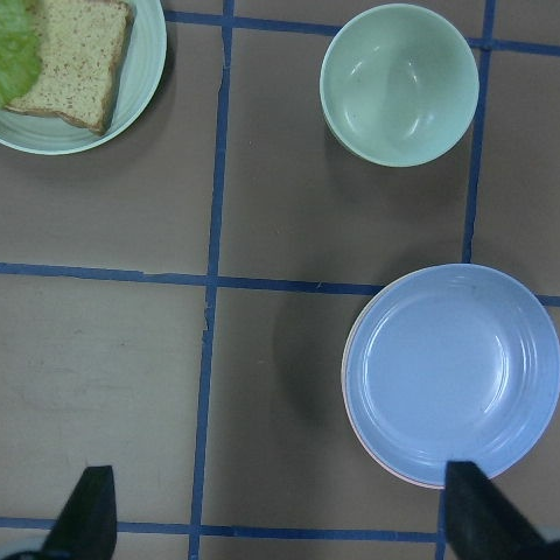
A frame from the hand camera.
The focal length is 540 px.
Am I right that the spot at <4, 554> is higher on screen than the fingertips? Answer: No.
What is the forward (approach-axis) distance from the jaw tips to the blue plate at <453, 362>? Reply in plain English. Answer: 0.351 metres ahead.
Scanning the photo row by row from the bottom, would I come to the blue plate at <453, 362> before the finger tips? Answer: No.
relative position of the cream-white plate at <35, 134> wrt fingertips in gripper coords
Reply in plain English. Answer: 0.192 metres left, 0.151 metres up and 0.339 metres forward from the fingertips.
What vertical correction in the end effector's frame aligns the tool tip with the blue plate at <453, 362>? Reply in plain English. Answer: For the arm to point straight at the blue plate at <453, 362>, its up/down shift in the tool frame is 0.058 metres down.
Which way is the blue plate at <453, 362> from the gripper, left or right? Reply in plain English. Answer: From what I can see, right.
